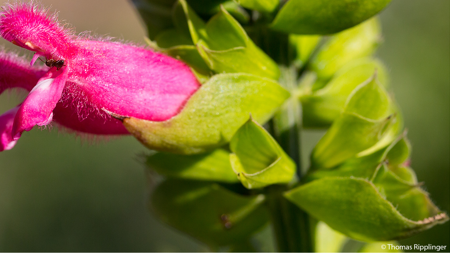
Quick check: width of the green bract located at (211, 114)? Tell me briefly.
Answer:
It's about 0.8 cm across.
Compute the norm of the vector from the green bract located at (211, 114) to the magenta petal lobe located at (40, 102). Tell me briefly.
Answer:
2.0 cm or so.
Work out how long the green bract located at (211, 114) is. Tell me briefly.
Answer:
My estimate is 1.8 cm.
